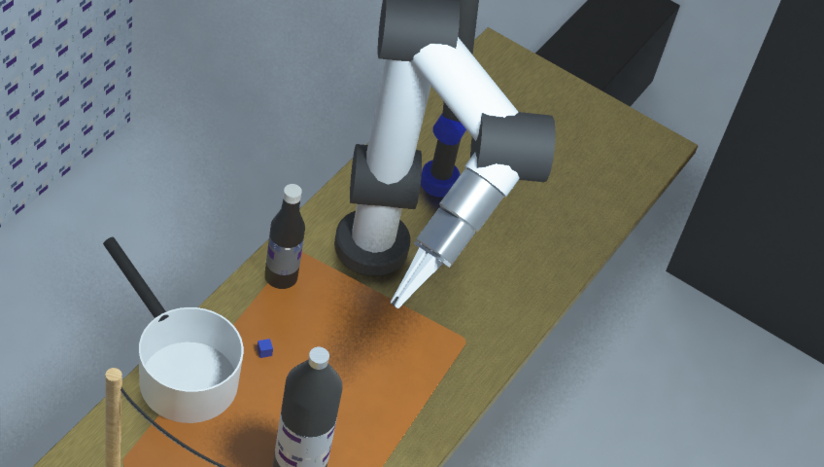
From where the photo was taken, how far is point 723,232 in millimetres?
3995

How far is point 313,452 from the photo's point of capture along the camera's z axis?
8.258ft

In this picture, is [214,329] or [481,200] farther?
[214,329]

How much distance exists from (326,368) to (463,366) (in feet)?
1.517

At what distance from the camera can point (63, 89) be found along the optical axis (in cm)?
388.1

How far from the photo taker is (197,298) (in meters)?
3.921

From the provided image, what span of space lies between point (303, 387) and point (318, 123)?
79.66 inches

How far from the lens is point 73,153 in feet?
13.409

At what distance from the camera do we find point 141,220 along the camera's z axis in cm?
405.2

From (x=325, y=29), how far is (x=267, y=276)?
1877mm

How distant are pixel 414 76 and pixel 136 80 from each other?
199.6 cm

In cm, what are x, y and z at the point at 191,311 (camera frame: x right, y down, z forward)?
(-36.8, 13.1, 268.5)

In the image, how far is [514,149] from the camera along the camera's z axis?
2431 millimetres

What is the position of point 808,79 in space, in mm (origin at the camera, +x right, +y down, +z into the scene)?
(883, -343, 3568)

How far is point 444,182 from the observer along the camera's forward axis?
9.950 feet

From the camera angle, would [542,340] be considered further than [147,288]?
Yes

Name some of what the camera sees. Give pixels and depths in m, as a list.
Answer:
- cube (264, 348): 2.739 m
- bottle (286, 241): 2.755 m

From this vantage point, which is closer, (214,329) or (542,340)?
(214,329)
